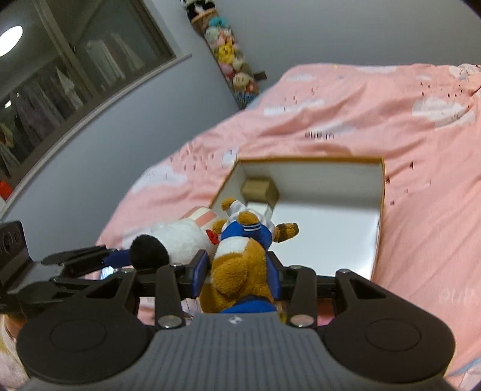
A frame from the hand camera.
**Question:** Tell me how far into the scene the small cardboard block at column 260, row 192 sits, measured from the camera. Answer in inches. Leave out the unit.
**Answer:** 17.7

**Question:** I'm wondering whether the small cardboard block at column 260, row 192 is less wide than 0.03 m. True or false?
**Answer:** false

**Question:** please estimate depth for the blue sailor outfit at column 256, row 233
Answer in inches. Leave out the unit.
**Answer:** 5.7

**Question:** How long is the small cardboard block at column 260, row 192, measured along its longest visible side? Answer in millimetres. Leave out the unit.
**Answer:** 83

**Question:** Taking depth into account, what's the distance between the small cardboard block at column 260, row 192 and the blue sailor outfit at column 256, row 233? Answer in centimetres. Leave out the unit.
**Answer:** 30.9

